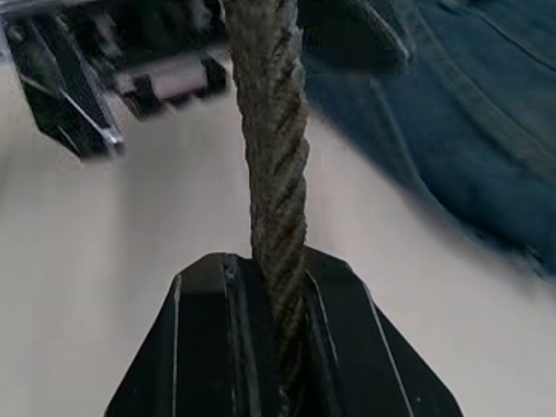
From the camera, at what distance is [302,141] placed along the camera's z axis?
3.08 inches

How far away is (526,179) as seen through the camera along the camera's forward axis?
10.47 inches

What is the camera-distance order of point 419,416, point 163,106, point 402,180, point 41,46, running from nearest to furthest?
1. point 419,416
2. point 41,46
3. point 163,106
4. point 402,180

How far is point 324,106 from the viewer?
0.329 m

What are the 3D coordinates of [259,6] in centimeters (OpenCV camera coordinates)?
(-0.3, -2.6, 7.7)

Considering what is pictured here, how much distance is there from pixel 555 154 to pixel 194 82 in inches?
6.36

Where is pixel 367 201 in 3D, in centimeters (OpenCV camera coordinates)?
(4.3, -0.3, 29.4)

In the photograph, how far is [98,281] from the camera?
308 millimetres

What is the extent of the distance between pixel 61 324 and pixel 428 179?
0.644 ft

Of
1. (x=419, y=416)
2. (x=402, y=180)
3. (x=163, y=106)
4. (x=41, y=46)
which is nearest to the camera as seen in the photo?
(x=419, y=416)

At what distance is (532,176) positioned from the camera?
266mm

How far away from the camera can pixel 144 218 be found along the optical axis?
324mm

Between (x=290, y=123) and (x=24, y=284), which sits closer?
(x=290, y=123)

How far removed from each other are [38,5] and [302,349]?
149 millimetres

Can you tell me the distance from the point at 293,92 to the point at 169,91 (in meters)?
0.148

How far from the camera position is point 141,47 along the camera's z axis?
0.202 metres

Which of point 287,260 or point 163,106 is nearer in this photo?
point 287,260

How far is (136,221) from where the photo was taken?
325 mm

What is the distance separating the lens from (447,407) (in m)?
0.064

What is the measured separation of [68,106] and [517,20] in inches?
10.11

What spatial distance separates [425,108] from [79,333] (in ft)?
0.681

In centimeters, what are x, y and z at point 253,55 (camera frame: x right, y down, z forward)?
(-0.4, -2.1, 8.0)

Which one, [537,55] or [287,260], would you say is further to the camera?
[537,55]
